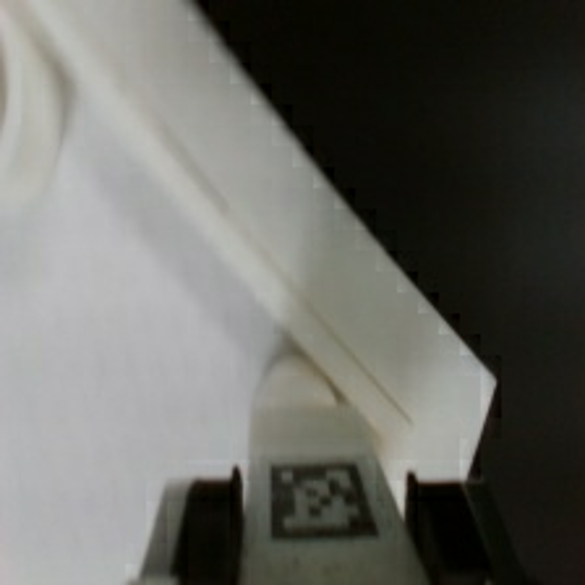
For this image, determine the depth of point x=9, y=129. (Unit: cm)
11.9 cm
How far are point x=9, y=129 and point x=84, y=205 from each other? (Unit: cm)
2.7 cm
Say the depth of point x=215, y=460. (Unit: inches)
5.9 in
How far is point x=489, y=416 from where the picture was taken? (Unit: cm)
15.7 cm
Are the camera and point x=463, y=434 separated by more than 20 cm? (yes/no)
no
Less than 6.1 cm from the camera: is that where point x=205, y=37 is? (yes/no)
no
